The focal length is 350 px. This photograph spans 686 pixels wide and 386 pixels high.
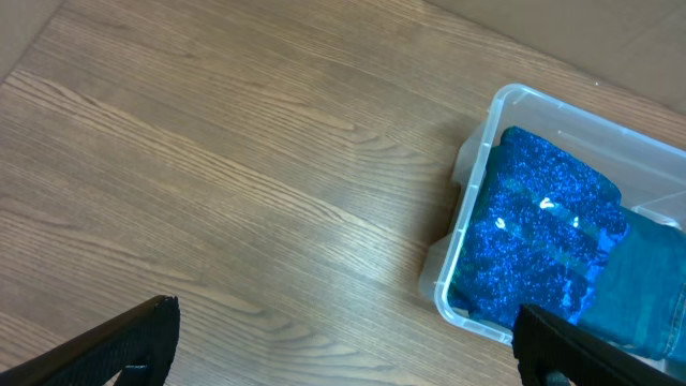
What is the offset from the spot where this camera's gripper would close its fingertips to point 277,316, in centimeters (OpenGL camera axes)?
(-8.5, -12.3, -34.9)

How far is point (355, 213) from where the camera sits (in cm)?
48.2

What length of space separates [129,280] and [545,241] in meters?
0.495

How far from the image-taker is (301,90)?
0.516 m

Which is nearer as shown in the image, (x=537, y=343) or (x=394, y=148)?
(x=537, y=343)

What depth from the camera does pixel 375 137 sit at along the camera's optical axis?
51.0cm

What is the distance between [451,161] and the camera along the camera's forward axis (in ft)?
1.684

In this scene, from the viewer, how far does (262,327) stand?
0.440 m

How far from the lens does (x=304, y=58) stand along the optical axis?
20.80 inches

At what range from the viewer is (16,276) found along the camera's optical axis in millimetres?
429

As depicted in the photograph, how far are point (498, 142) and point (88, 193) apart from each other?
546 mm

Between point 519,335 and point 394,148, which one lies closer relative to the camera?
point 519,335

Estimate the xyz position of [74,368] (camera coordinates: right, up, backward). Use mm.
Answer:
(-48, -31, -61)

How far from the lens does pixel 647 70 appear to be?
52.3 cm

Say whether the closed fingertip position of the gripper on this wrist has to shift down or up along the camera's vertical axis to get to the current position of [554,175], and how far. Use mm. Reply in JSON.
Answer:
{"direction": "up", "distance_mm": 55}

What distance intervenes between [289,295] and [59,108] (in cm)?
41.1

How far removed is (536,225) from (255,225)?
1.109 feet

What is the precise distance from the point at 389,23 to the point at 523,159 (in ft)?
1.036

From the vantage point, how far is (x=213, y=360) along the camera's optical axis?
427 mm

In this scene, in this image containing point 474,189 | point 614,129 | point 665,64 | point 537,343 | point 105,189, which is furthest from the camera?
point 665,64

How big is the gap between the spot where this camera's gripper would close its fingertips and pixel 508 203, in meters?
0.328

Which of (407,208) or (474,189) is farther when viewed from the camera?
(407,208)

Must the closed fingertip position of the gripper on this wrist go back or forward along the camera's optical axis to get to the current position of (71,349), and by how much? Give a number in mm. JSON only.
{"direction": "back", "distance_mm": 31}

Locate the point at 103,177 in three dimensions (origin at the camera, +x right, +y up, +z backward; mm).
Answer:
(-324, 23, -463)

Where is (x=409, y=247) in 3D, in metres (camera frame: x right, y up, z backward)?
(0.090, -0.072, -0.479)

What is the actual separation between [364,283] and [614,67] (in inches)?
20.30

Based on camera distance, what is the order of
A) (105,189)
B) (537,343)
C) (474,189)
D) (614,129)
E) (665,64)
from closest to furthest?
(537,343) < (474,189) < (614,129) < (105,189) < (665,64)
